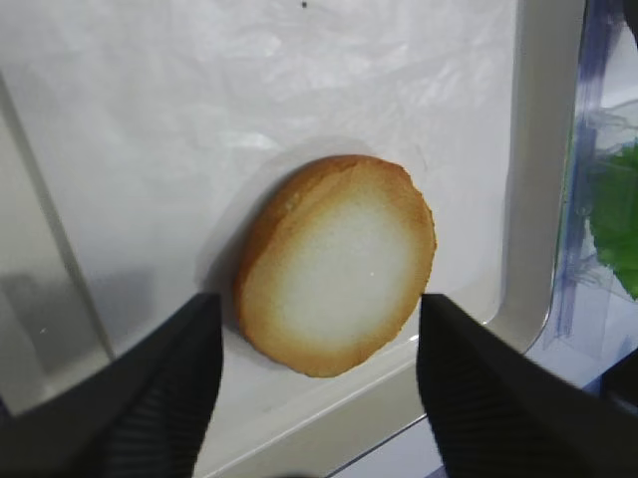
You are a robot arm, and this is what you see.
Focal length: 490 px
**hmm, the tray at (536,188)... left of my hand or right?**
right

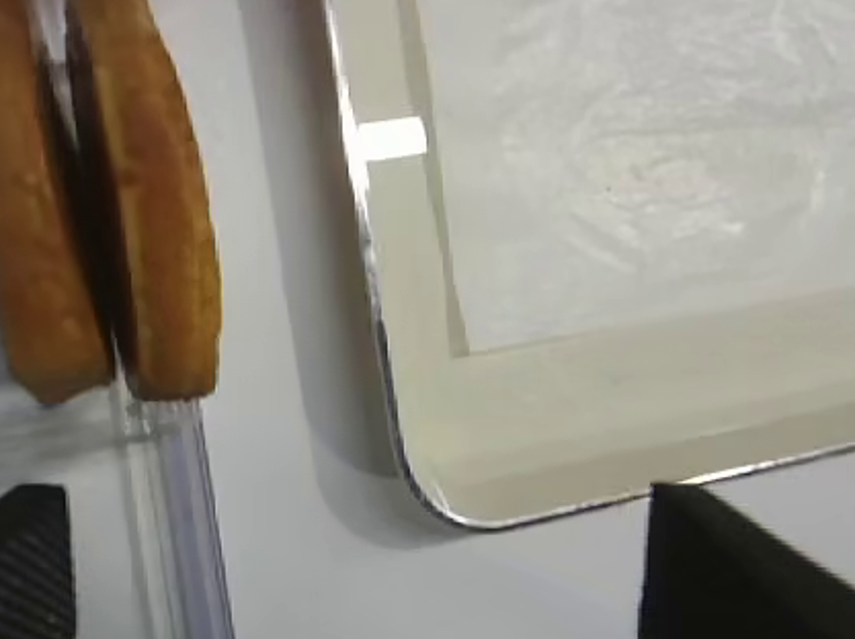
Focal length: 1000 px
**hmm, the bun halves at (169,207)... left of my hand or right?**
left

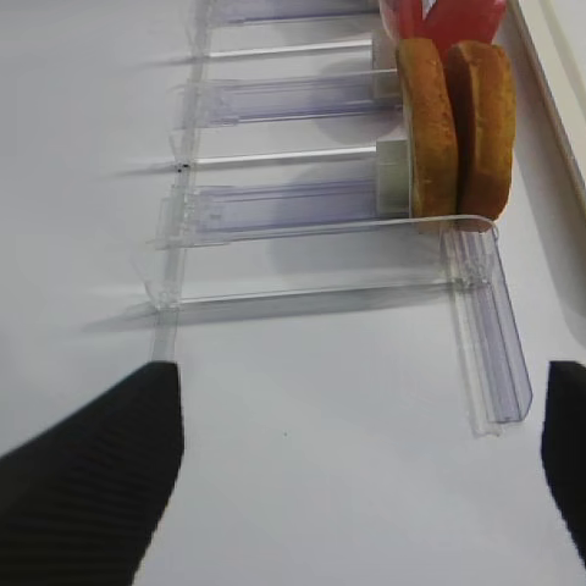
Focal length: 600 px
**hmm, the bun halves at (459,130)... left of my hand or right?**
right

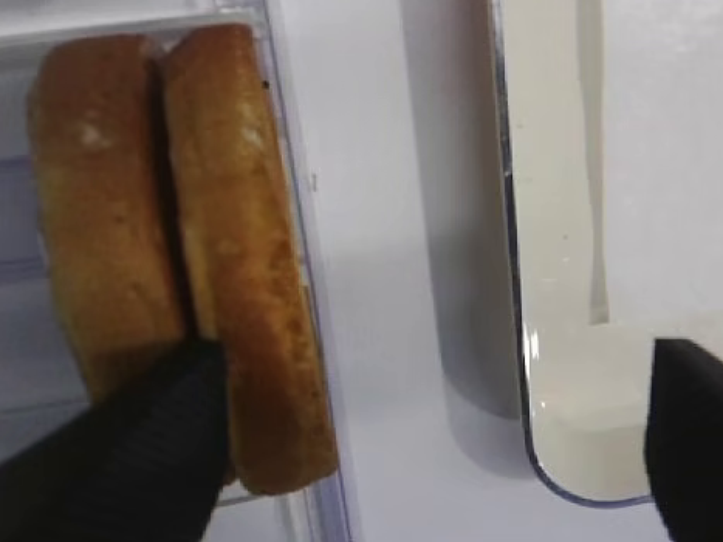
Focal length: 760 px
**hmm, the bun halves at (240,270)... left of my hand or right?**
left

